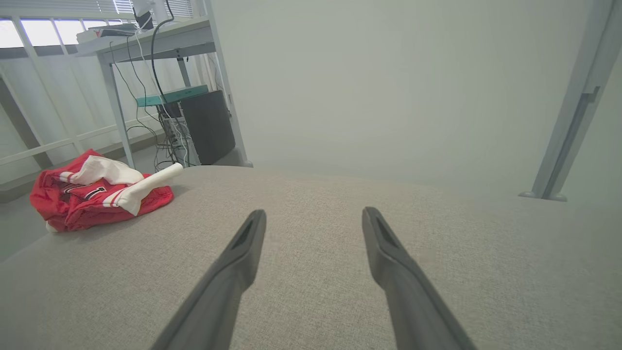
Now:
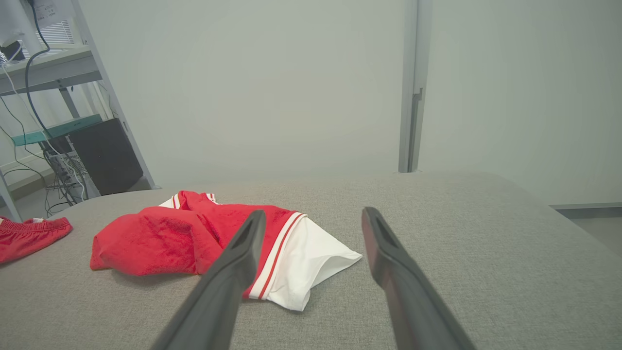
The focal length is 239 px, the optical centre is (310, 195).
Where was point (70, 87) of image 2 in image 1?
[186, 58]
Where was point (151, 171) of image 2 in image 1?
[245, 145]
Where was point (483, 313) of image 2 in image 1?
out of view
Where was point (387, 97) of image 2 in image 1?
[543, 93]
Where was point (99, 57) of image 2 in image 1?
[215, 28]
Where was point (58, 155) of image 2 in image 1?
[170, 119]
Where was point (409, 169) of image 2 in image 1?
[547, 191]
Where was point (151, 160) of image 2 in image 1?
[247, 135]
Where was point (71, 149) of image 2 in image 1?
[180, 115]
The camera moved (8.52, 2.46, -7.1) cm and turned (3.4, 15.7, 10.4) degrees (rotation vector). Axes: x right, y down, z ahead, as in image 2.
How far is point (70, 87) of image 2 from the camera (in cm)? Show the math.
Match in image 1: (186, 58)
Lens distortion: too large to triangulate
Depth by eye ≈ 154.2 cm
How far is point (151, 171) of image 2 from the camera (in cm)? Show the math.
Match in image 1: (245, 145)
Lens distortion: small
With the camera's turn undone = (245, 145) rotated by (-3.4, -15.7, -10.4) degrees = (160, 175)
Shift in x = 160 − 151 = 9 px, too small to triangulate
Depth by eye ≈ 94.6 cm
